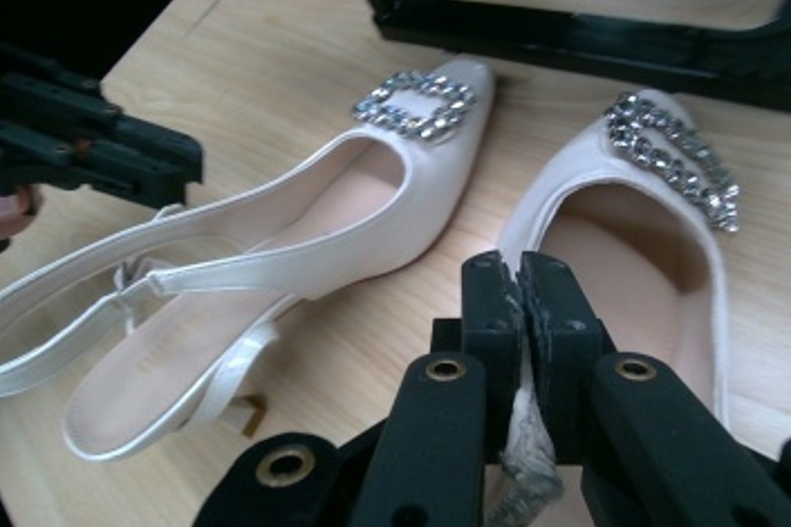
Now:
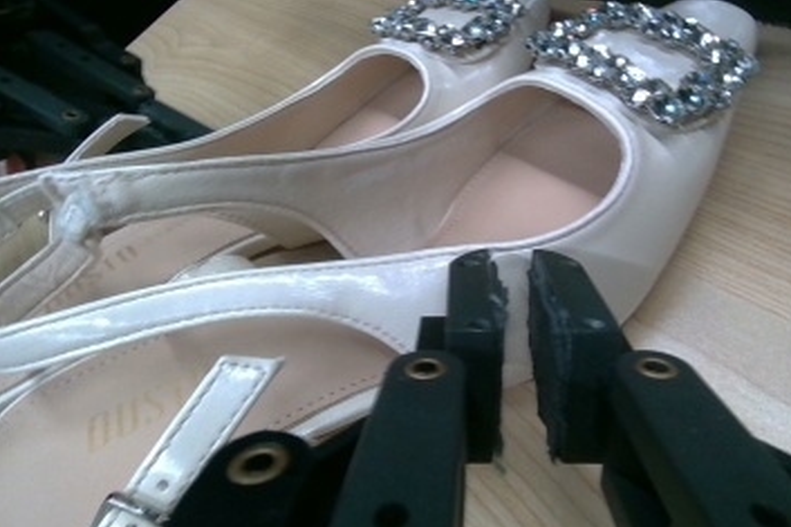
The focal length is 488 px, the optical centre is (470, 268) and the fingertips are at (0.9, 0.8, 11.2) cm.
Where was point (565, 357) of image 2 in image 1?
[547, 359]
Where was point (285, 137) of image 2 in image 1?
[284, 203]
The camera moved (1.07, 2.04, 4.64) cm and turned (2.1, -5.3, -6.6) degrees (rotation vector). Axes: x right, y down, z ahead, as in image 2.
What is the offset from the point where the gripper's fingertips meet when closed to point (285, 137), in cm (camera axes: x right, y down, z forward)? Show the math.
Same point in image 1: (284, 203)
Lens distortion: small
With the camera's turn undone = (284, 203) rotated by (-2.1, 5.3, 6.6) degrees = (342, 205)
Parallax in y = 205 - 137 = 68 px
Pixels from centre = 205 - 268 = -63 px
Depth = (focal length * move down - pixels from centre * move ahead) / parallax = (488 * 2.04 - (-63) * 4.64) / 68 = (995.52 - (-292.32)) / 68 = 1287.84 / 68 = 18.9 cm
Right of the camera = (x - centre x) * depth / focal length = (285 - 470) * 18.9 / 488 = -7.2 cm
Down from the camera = (y - centre y) * depth / focal length = (137 - 268) * 18.9 / 488 = -5.1 cm
From the fingertips = (right, down, depth) - fingertips = (-7.2, -5.1, 18.9) - (0.9, 0.8, 11.2) = (-8.1, -5.9, 7.7) cm
Would the fingertips close on that exact spot? no
